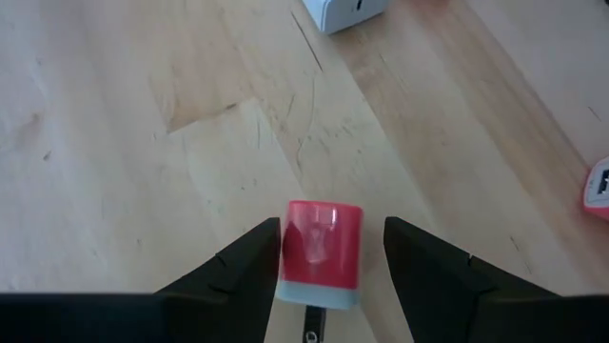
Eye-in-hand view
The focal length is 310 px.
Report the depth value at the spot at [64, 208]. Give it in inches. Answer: 5.1
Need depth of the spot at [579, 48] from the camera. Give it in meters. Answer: 0.148
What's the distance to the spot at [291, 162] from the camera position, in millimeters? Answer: 135
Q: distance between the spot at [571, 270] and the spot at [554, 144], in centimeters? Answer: 5.5
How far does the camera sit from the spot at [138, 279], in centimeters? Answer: 12.3
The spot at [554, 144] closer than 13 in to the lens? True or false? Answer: True.
